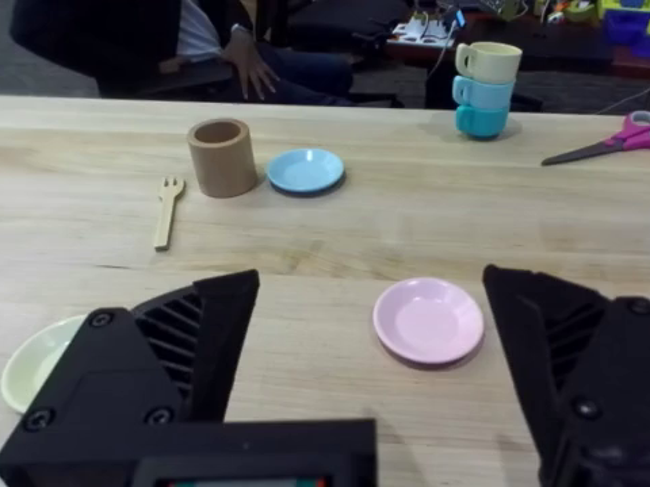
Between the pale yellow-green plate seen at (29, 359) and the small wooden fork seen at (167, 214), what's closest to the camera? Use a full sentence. Comparing the pale yellow-green plate seen at (29, 359) with the small wooden fork seen at (167, 214), the nearer to the camera is the pale yellow-green plate.
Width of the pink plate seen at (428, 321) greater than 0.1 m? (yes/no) no
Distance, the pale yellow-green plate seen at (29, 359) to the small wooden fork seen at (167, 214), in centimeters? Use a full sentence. A straight line from the pale yellow-green plate seen at (29, 359) to the small wooden fork seen at (167, 214) would be 17.3 cm long.
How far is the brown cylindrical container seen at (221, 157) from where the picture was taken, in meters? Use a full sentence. The depth of the brown cylindrical container seen at (221, 157) is 0.461 m.
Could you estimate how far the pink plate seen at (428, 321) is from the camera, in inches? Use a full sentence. Relative to the camera, the pink plate seen at (428, 321) sits at a depth of 14.3 in.
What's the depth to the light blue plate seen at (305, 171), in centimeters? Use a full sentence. From where the picture was taken, the light blue plate seen at (305, 171) is about 51.9 cm away.
